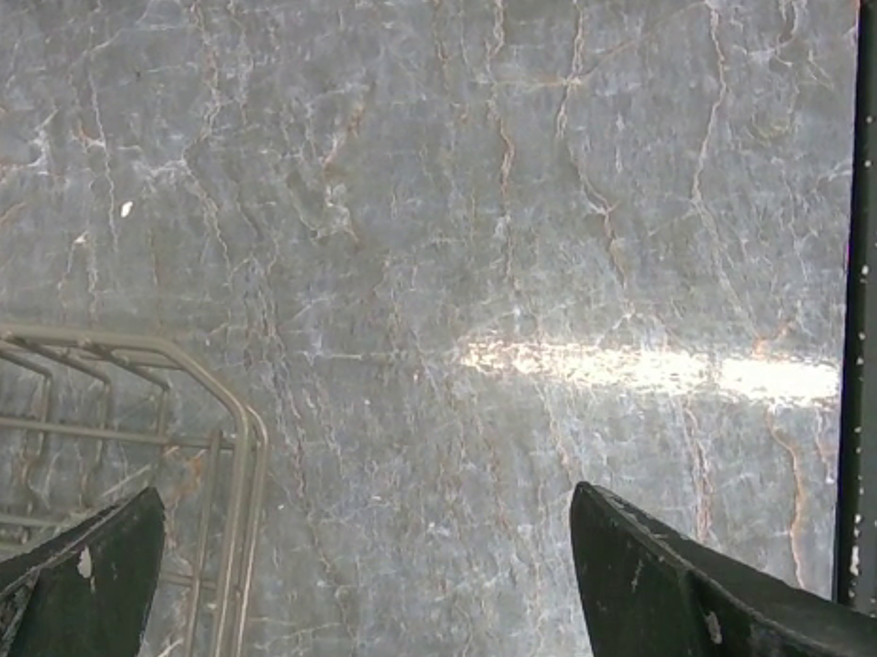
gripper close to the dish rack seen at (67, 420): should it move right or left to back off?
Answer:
Right
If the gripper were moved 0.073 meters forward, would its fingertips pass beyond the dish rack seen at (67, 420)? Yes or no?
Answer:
No
